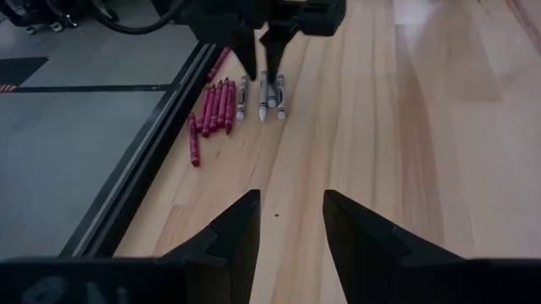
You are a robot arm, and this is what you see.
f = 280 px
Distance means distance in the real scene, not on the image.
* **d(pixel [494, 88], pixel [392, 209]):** 17.6 centimeters
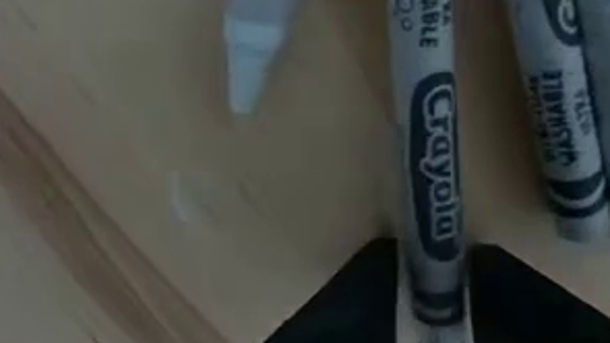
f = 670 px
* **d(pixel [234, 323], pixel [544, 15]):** 6.6 centimeters
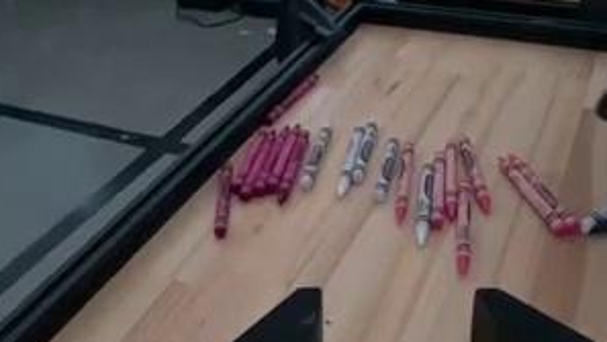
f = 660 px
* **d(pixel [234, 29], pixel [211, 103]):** 64.2 centimeters
